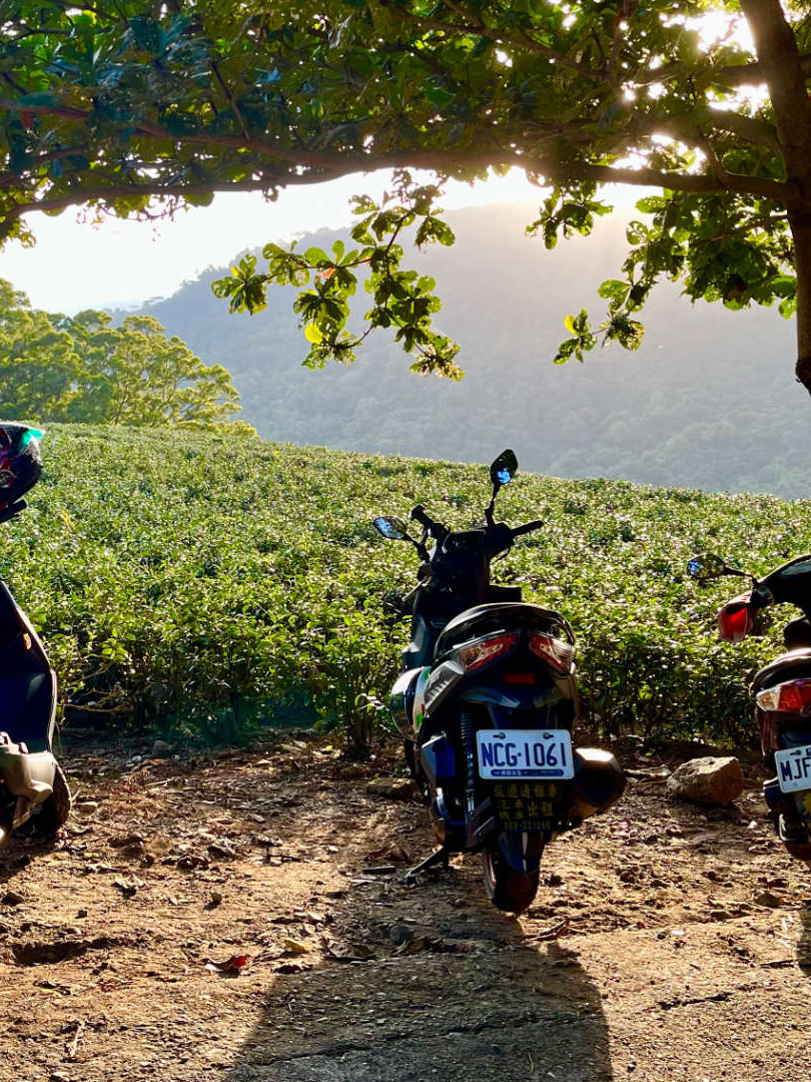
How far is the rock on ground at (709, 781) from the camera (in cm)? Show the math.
Opposite edges: (666, 783), (743, 783)
True size ≈ 34.8 cm
Size in pixels = 743 - 666 = 77 px
Focal length ≈ 1150 px
Depth = focal length × true size / size in pixels = 1150 × 34.8 / 77 = 519.7 cm
